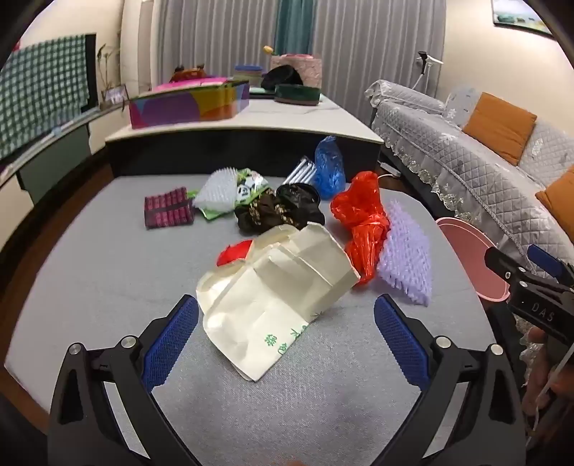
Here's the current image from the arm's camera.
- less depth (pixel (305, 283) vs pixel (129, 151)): Pixel (305, 283)
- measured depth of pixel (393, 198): 396mm
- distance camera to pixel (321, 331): 198mm
